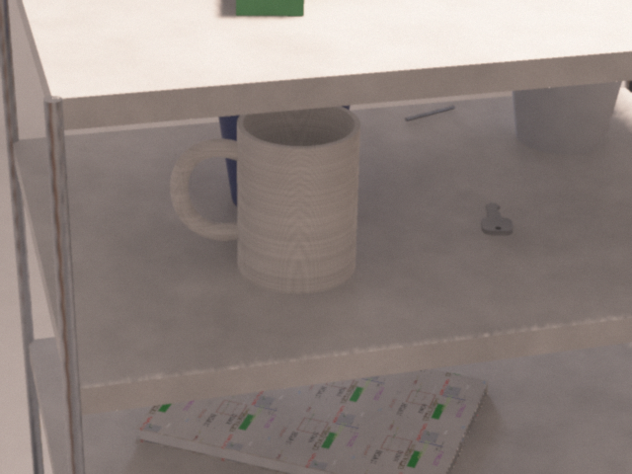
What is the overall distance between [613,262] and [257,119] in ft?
0.718

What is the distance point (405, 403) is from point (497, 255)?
0.161 metres

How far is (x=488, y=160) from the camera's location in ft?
3.278

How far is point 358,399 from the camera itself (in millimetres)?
1008

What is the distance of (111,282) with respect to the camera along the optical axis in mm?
848

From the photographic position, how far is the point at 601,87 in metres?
0.984

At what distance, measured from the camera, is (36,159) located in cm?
98.7

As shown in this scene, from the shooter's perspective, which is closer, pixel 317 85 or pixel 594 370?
pixel 317 85

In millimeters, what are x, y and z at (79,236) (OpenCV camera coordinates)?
(-137, 0, 895)

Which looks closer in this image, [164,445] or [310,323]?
[310,323]

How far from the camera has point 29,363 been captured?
1088mm

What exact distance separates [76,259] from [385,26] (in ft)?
0.750

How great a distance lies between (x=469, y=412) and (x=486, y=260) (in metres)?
0.154

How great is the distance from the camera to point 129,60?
2.379ft

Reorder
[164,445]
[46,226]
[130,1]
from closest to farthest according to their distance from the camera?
[130,1], [46,226], [164,445]

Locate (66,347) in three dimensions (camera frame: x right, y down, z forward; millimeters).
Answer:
(-119, 53, 738)

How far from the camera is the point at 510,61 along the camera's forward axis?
73.5 cm
